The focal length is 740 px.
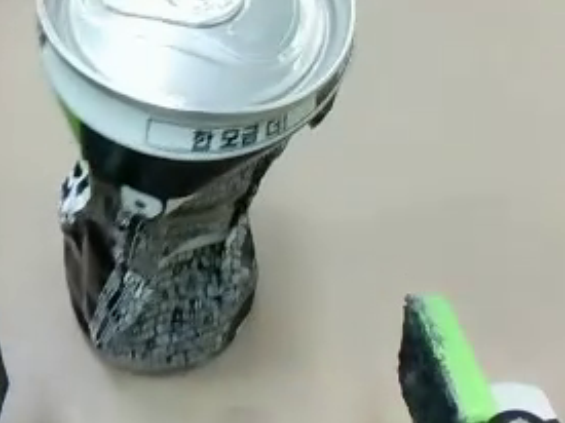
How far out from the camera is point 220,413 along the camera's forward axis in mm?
214

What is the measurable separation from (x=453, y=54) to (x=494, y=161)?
4.9cm

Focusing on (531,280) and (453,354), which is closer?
(453,354)

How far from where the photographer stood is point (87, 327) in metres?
0.218

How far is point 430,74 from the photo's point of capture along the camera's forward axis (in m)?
0.281

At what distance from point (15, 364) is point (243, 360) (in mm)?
69

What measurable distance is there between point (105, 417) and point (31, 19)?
156mm

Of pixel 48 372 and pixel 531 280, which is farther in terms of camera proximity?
pixel 531 280

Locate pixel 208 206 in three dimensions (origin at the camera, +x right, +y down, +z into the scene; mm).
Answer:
(-14, -1, 144)

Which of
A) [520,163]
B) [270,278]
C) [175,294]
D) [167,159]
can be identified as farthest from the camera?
[520,163]

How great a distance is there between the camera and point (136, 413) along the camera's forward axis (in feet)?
0.693

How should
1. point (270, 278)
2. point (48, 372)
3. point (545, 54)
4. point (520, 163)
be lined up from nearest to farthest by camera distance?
point (48, 372) → point (270, 278) → point (520, 163) → point (545, 54)

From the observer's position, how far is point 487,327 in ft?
0.777

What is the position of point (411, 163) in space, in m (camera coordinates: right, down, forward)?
(0.046, -0.016, 0.262)

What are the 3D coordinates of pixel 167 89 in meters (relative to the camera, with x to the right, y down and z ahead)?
(-0.018, -0.019, 0.113)

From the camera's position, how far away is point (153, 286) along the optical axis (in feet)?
0.567

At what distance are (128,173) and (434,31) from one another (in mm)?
204

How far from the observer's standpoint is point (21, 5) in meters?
0.275

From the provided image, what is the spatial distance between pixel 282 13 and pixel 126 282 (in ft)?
0.259

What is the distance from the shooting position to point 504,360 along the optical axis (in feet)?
0.760

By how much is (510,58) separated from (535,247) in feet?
0.271

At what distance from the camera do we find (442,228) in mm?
251

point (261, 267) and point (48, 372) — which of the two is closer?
point (48, 372)
